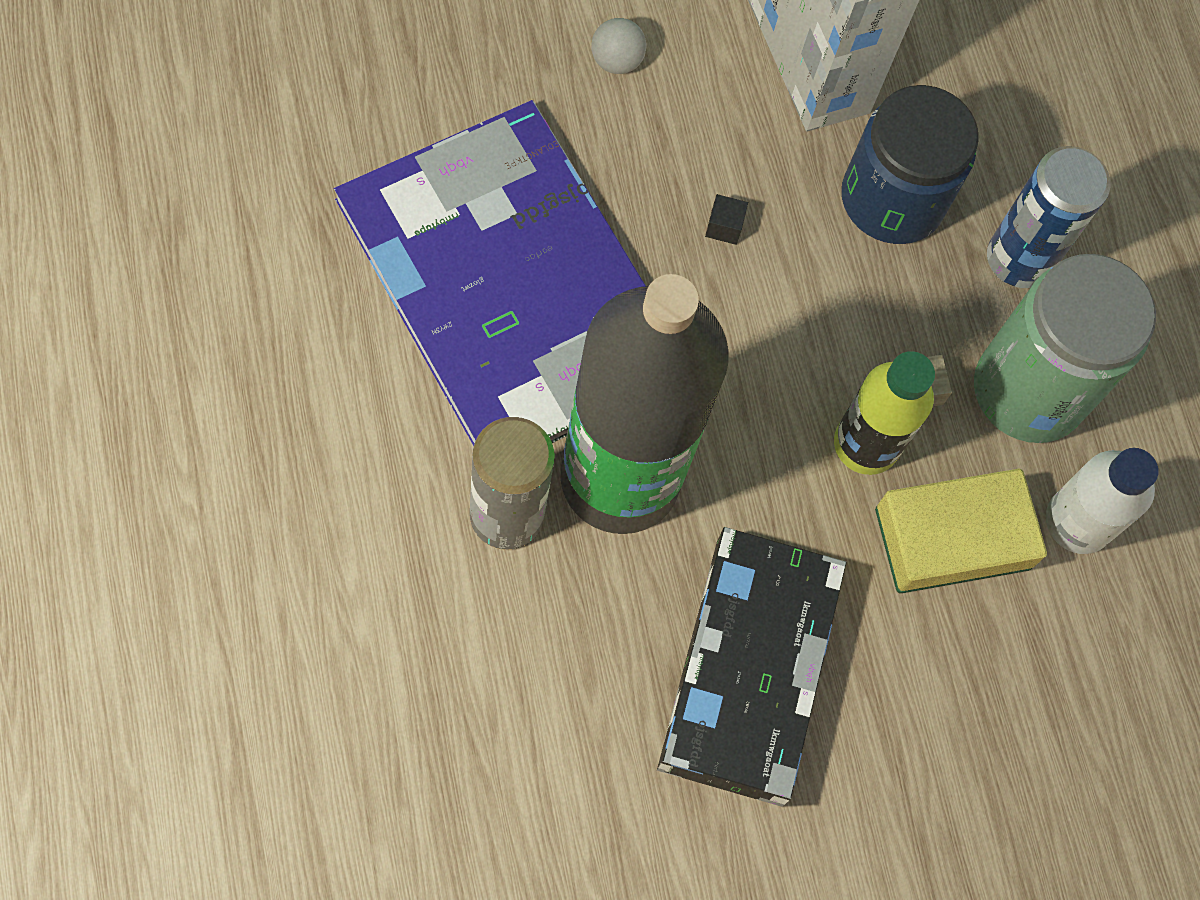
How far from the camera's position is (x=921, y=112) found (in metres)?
1.325

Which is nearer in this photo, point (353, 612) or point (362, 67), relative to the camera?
point (353, 612)

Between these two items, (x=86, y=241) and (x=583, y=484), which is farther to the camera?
(x=86, y=241)

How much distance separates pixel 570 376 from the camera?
1.329 metres

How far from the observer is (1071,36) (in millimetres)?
1485

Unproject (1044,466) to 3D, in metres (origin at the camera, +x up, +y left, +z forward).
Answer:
(-0.012, -0.329, 1.356)

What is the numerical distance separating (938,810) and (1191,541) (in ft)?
0.930

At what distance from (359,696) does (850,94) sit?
0.585m

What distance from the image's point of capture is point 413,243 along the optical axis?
1.354 meters

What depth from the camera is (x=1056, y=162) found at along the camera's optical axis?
4.230ft

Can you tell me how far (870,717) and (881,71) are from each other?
1.588 feet

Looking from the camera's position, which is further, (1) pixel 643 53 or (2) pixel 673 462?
(1) pixel 643 53

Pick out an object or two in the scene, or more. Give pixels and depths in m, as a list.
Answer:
- can (510, 482): 1.176 m
- cube (726, 219): 1.375 m

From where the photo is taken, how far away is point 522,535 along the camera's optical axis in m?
1.271

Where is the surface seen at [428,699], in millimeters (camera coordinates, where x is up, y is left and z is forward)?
(-172, 118, 1259)

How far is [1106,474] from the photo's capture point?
49.18 inches

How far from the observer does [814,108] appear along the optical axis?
140.1 centimetres

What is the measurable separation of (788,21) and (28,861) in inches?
32.12
